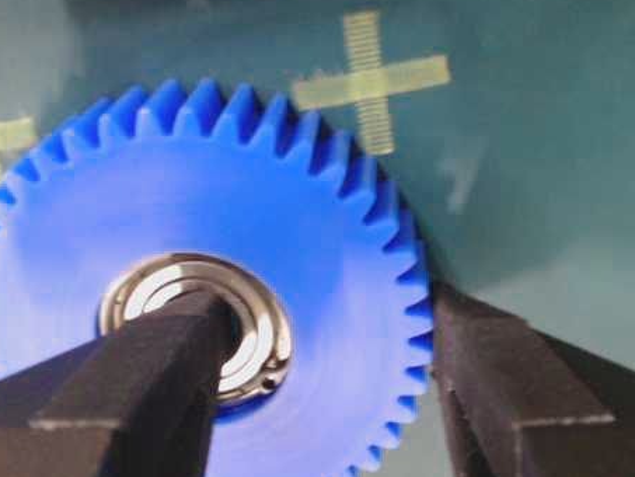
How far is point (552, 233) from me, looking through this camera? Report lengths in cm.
17.1 cm.
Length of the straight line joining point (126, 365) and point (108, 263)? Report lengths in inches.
2.1 in.
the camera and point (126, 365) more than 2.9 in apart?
Yes.
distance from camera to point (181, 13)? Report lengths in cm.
15.7 cm.
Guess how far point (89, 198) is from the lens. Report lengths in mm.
153 mm.
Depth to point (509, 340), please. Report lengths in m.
0.119 m.
